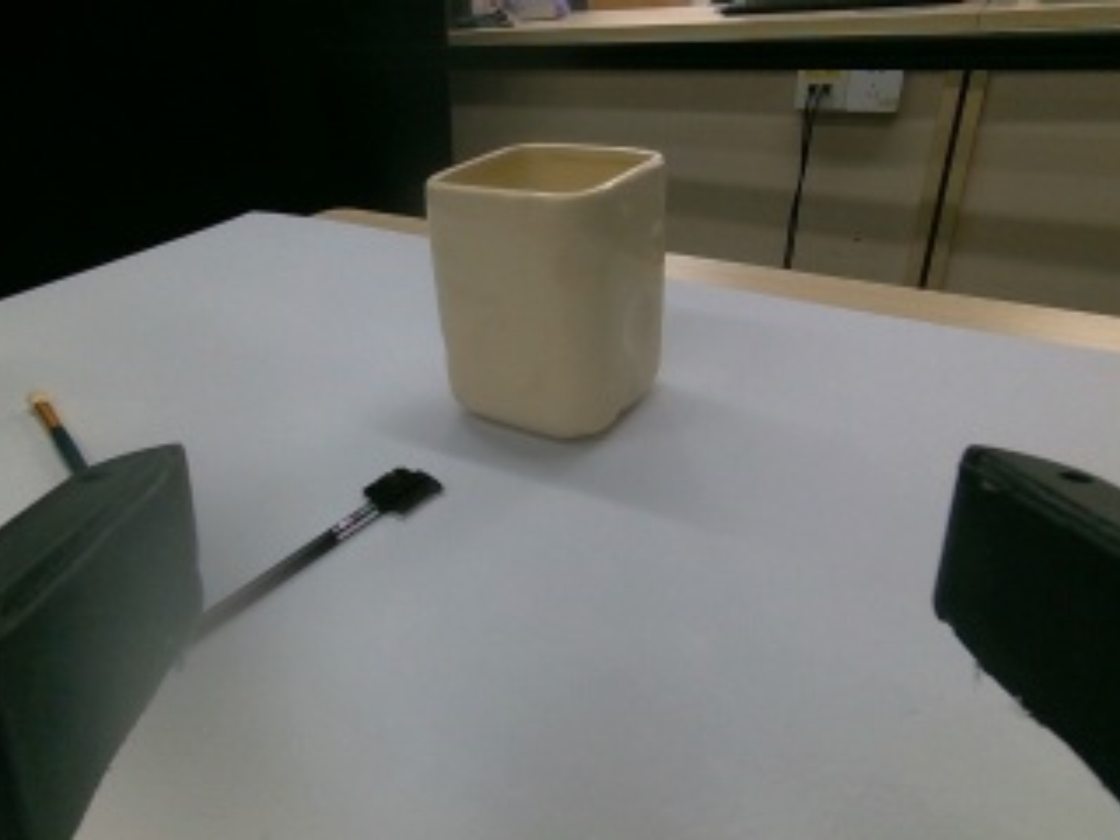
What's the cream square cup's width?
around 3.8 inches
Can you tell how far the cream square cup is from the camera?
around 10.9 inches
